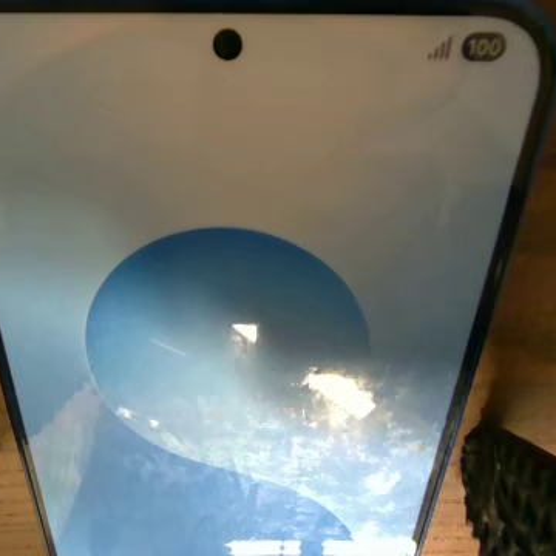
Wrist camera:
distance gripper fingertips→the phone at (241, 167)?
Distance is 5.5 centimeters.
